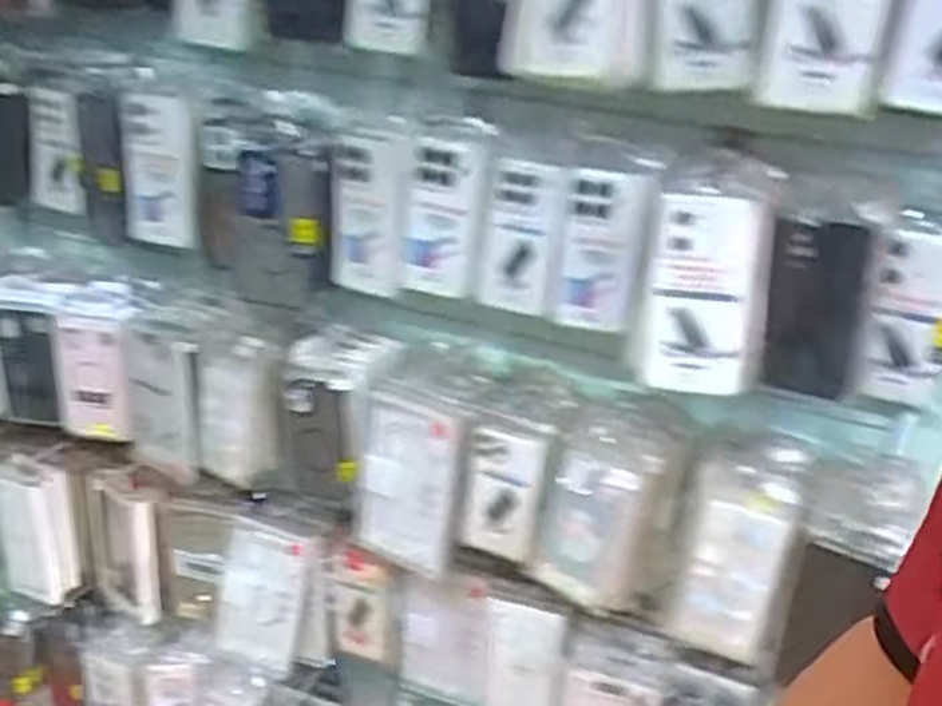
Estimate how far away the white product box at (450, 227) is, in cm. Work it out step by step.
Edge pixels: (453, 141), (431, 294)
Real size ≈ 16.1 cm
Apparent size = √((453 − 431)² + (294 − 141)²) = 155 px
Focal length ≈ 920 px
Distance from the camera = focal length × real size / apparent size = 920 × 16.1 / 155 = 95.6 cm
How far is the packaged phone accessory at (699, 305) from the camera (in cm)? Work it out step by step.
Edge pixels: (718, 194), (685, 393)
Real size ≈ 16.4 cm
Apparent size = √((718 − 685)² + (393 − 194)²) = 202 px
Distance from the camera = focal length × real size / apparent size = 920 × 16.4 / 202 = 74.7 cm
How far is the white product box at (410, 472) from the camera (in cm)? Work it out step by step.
Edge pixels: (428, 399), (407, 568)
Real size ≈ 18.5 cm
Apparent size = √((428 − 407)² + (568 − 399)²) = 170 px
Distance from the camera = focal length × real size / apparent size = 920 × 18.5 / 170 = 100.1 cm
